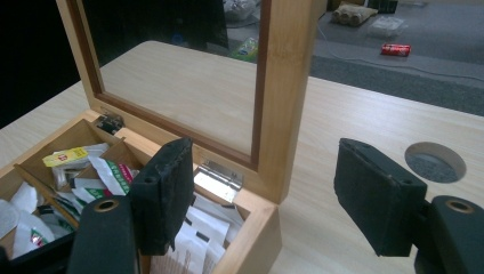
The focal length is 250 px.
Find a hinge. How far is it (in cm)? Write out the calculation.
Position in the image: (220, 179)
Edges: (212, 192), (225, 167)
Apparent span = sqrt((225 - 212)**2 + (192 - 167)**2) = 28 px
Real span ~ 2.0 cm
Depth = focal length * real span / apparent span = 250 * 2.0 / 28 = 17.9 cm
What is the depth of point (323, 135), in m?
0.28
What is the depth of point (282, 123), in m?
0.13
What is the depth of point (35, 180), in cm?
20.6
